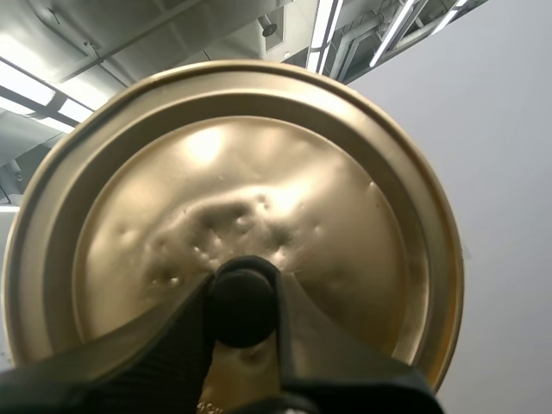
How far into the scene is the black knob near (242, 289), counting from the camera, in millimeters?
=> 115
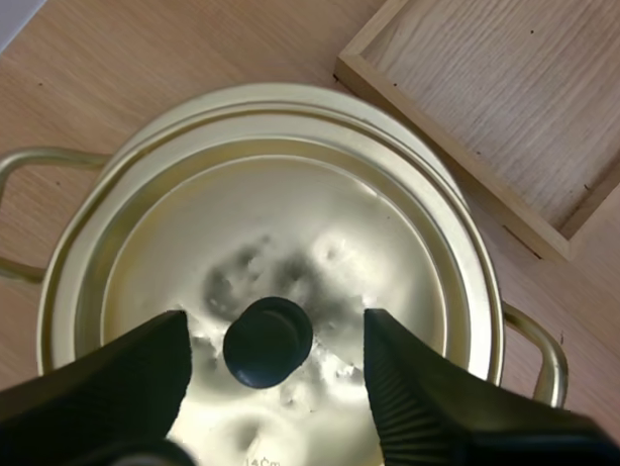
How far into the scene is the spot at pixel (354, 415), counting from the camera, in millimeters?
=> 150
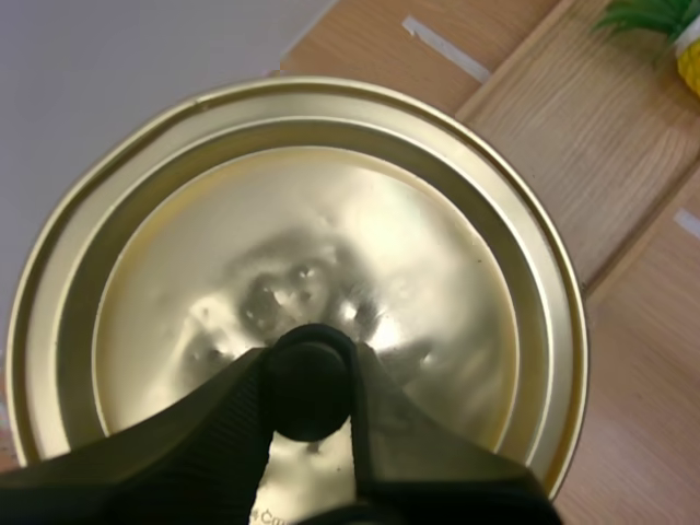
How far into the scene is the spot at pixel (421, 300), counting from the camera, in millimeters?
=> 138
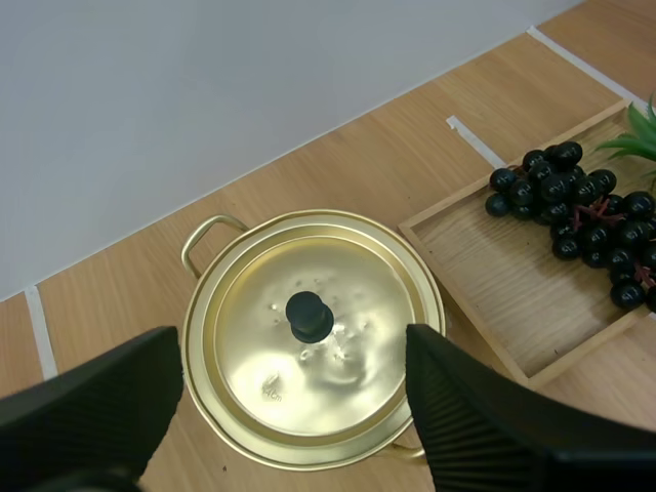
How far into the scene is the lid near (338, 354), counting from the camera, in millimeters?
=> 245
